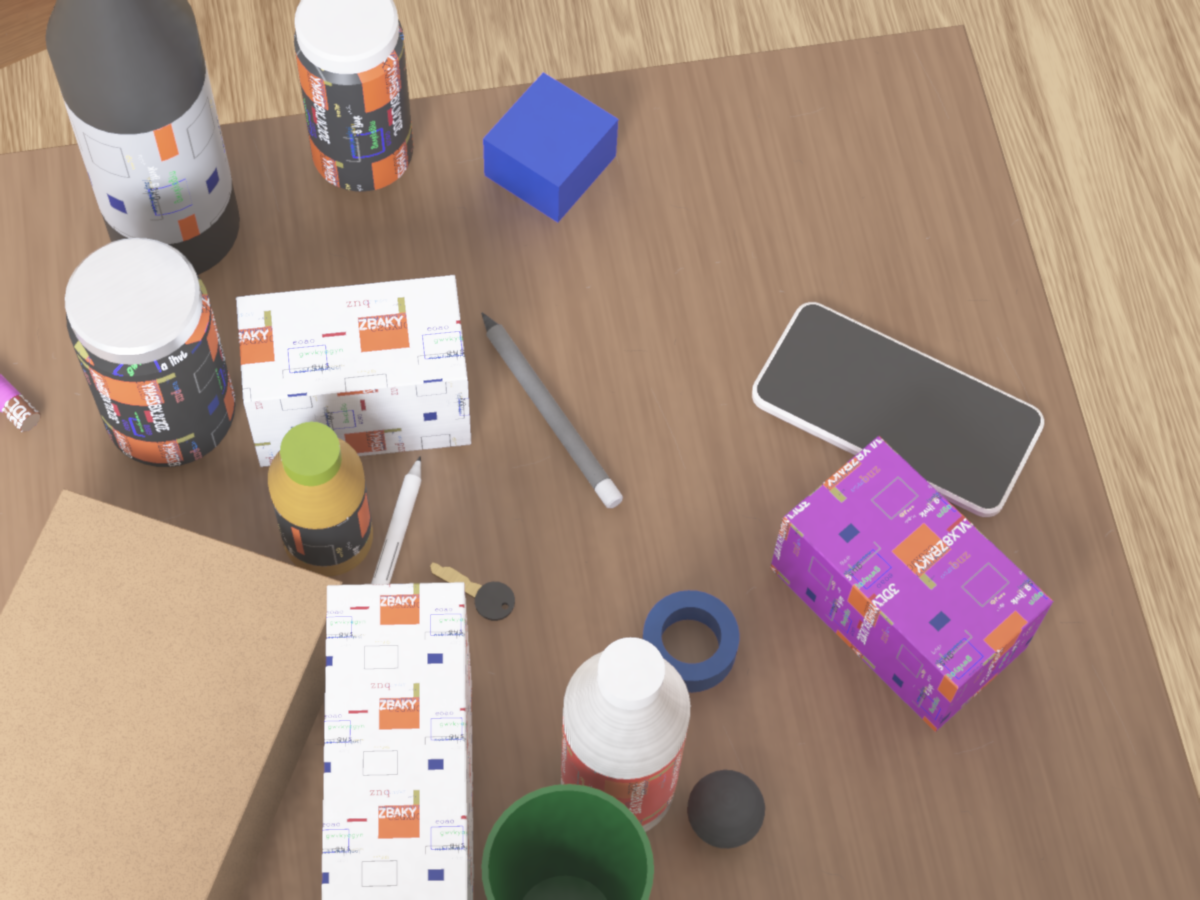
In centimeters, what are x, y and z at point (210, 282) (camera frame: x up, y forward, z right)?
(9.6, 128.1, -22.4)

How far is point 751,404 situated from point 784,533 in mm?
116

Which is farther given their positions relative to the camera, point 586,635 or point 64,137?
point 64,137

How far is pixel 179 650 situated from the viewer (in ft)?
3.634

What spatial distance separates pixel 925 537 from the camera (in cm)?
114.8

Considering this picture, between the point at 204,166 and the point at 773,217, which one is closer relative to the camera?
the point at 204,166

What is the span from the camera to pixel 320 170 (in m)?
1.303

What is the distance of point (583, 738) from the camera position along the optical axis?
103.8 cm

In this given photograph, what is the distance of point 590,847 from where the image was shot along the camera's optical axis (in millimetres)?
1094

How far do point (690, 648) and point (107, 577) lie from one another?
0.308 metres

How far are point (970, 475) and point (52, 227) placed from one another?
546 mm

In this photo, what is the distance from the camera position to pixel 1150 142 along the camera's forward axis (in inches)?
96.34

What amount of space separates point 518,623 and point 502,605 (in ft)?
0.044

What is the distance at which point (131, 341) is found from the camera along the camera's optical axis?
111.1 cm

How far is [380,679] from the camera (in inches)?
40.74

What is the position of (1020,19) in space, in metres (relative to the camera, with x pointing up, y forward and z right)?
(0.486, 2.514, 0.475)
